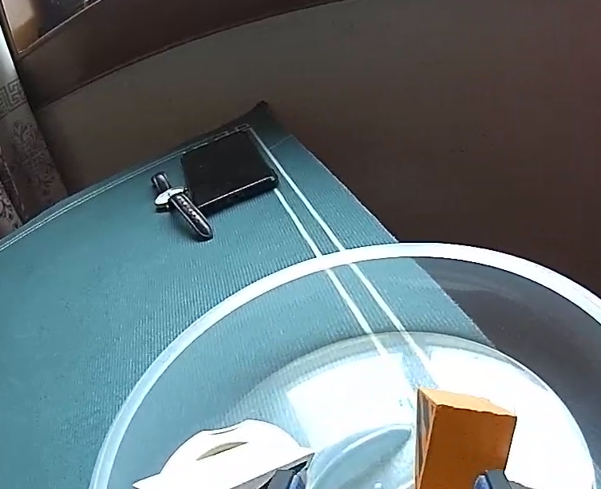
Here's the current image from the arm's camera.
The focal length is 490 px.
(1) Tell me if pixel <226, 368> is farther away than pixel <258, 67>. (yes/no)
Solution: No
(2) hey which is further back, pixel <20, 471> or pixel <203, 45>
Use a full sentence.
Solution: Of pixel <20, 471> and pixel <203, 45>, the one with the larger depth is pixel <203, 45>.
(3) How far into the scene is pixel <532, 355>, counting from the camera? Use a full sentence.
Solution: As far as I can tell, pixel <532, 355> is 195 mm from the camera.
(4) Estimate the camera's range to pixel <31, 108>. Use a full sentence.
Solution: Along the camera's viewing axis, pixel <31, 108> is 775 mm out.
(5) What's the camera's distance to pixel <398, 290>? Use a full sentence.
Solution: Pixel <398, 290> lies at roughly 256 mm from the camera.
(6) What distance is there between pixel <258, 67> and pixel <31, 108>? Use a full sentence.
Solution: The actual distance between pixel <258, 67> and pixel <31, 108> is close to 474 mm.
